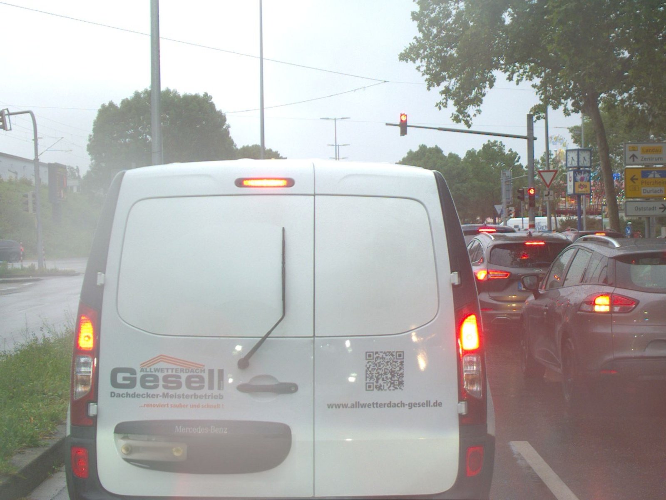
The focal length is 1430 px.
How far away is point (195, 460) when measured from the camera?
5.48 meters

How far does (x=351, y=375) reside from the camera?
18.0 feet

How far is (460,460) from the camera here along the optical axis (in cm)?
550

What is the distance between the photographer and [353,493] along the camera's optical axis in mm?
5453

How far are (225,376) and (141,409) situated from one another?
346 mm

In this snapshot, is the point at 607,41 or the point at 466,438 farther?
the point at 607,41

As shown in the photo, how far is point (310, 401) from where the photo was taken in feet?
18.0

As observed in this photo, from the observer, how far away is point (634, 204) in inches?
1702

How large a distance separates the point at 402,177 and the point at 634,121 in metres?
38.9

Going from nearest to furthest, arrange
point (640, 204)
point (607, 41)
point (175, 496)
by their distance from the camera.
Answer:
point (175, 496), point (607, 41), point (640, 204)

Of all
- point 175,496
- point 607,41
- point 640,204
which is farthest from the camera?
point 640,204

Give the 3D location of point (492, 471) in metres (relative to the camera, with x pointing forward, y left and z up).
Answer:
(5.59, -0.63, -0.86)

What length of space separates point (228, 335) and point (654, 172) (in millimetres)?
39233

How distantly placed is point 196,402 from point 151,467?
30 centimetres

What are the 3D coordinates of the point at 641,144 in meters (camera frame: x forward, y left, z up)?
(43.31, -9.41, 3.18)

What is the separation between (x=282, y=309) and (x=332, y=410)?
1.40 feet

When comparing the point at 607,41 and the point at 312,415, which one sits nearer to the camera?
the point at 312,415

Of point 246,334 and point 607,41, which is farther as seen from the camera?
point 607,41

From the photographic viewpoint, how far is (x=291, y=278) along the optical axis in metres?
5.51

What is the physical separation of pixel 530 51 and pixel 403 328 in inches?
1610

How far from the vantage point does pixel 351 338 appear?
5.51m

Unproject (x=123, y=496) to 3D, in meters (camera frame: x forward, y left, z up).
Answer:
(5.49, 0.80, -0.94)

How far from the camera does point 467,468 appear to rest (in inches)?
217
